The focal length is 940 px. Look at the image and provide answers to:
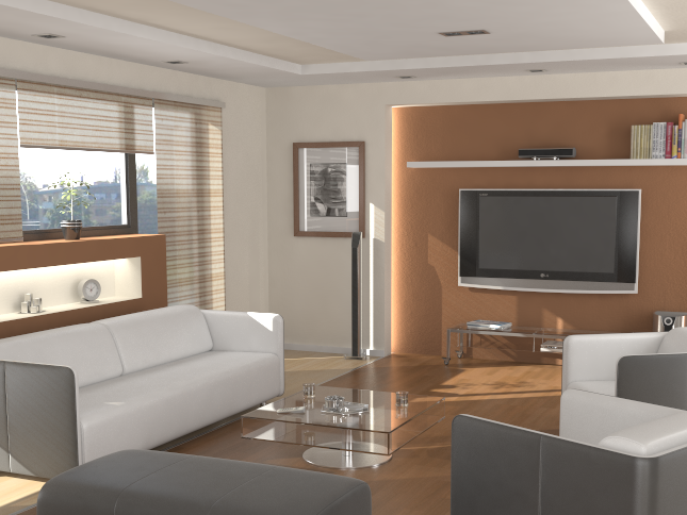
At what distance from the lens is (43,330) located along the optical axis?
20.8 ft

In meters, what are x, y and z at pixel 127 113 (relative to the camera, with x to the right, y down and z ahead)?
(-1.62, -1.08, 7.22)

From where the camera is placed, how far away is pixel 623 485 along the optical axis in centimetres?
318

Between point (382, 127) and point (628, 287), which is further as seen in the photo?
point (382, 127)

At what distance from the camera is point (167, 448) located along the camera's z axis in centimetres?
569

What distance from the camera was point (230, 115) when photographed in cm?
857

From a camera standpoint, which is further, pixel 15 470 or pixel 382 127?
pixel 382 127

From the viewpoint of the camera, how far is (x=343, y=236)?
8850 millimetres

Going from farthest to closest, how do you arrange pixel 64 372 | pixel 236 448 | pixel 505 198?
pixel 505 198
pixel 236 448
pixel 64 372

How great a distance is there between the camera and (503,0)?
4.85 m

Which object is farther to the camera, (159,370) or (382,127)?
(382,127)

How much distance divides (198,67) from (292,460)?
3.55 metres

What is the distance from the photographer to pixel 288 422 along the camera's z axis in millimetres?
5580

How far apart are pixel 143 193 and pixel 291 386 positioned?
2014 mm

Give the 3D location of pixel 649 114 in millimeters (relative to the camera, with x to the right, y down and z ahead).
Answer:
(2552, -1193, 7887)

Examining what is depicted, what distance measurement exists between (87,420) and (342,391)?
5.37 feet

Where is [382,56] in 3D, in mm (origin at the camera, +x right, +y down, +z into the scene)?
(289, -1454, 6949)

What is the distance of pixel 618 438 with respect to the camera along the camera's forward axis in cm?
327

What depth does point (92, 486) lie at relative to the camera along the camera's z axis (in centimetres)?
393

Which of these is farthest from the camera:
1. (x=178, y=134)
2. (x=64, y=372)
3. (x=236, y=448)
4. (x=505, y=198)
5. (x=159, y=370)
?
(x=505, y=198)

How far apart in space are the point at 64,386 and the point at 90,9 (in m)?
2.22

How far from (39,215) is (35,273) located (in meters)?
0.45

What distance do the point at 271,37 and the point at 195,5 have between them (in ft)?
5.29
